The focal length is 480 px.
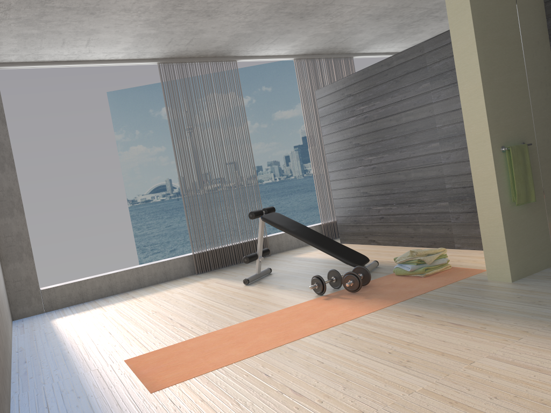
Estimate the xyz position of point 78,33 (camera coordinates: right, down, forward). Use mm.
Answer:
(-1924, -1698, 4669)

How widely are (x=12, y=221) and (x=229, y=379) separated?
383 centimetres

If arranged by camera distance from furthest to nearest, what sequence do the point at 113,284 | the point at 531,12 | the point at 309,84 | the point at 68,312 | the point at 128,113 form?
the point at 128,113
the point at 309,84
the point at 113,284
the point at 68,312
the point at 531,12

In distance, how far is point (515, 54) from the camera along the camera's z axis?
3546 mm

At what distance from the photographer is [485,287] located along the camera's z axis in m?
3.42

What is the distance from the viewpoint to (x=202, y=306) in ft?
14.3

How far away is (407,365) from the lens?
2.35 meters

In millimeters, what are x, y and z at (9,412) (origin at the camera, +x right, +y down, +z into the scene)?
(-1432, 1111, 2568)

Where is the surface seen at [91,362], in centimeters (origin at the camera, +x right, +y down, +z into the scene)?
(-125, 107, 326)

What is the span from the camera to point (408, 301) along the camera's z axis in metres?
3.40

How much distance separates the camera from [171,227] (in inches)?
1422

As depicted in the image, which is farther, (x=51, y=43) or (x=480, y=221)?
(x=51, y=43)

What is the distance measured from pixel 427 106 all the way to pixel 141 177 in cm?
3317

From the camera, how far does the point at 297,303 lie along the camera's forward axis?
3.89 meters

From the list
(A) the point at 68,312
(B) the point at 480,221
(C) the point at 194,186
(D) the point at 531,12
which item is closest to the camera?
(D) the point at 531,12

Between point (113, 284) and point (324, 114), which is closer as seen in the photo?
point (113, 284)

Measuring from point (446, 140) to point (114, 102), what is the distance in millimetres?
34543

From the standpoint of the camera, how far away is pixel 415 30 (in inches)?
264

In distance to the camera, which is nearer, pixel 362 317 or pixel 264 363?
pixel 264 363

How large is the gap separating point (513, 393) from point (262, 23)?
4.53 m

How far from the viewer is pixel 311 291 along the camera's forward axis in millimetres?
4199

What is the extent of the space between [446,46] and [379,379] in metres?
3.52

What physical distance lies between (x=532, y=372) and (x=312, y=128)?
5.40 meters
